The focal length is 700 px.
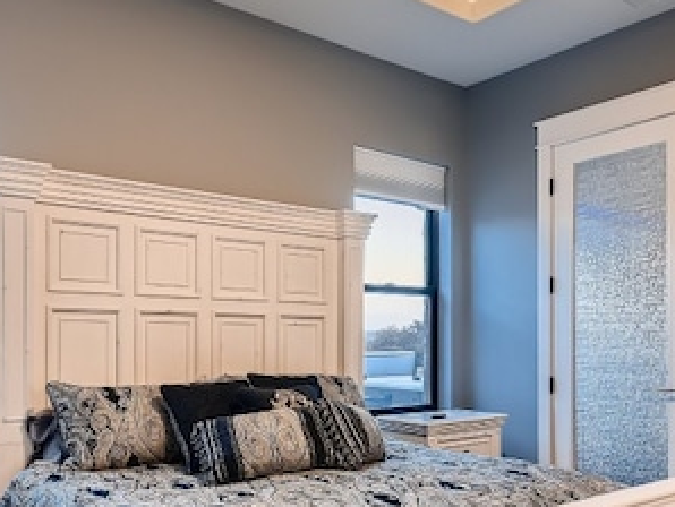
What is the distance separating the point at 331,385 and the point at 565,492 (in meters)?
1.39

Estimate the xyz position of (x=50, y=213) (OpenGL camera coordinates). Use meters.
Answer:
(-1.22, 0.15, -3.09)

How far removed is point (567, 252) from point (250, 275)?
77.0 inches

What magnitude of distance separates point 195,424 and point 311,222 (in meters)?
1.55

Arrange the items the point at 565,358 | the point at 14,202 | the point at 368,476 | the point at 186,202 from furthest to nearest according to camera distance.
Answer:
the point at 565,358 > the point at 186,202 > the point at 14,202 > the point at 368,476

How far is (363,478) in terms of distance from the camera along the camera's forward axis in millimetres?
2402

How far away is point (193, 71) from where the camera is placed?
3792 mm

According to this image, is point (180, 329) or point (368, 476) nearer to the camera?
point (368, 476)

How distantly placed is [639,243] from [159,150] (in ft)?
8.62

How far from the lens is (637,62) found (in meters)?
4.07

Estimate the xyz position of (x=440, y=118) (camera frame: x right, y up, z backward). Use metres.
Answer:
(0.70, 0.88, -4.90)

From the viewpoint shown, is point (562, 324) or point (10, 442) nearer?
point (10, 442)

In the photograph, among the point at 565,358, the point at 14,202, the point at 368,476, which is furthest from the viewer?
the point at 565,358

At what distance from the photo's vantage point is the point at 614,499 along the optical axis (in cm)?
196

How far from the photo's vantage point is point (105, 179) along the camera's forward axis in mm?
3249

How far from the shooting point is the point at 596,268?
4.14 metres

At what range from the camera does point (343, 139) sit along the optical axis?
4360mm

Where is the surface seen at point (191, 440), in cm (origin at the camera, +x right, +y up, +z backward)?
(-55, -71, -259)

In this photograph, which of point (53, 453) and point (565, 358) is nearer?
point (53, 453)

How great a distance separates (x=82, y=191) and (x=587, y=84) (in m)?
2.93

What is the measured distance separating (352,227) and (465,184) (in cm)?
124

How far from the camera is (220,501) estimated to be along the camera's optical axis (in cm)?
211

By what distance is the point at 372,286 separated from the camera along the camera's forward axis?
14.8 feet
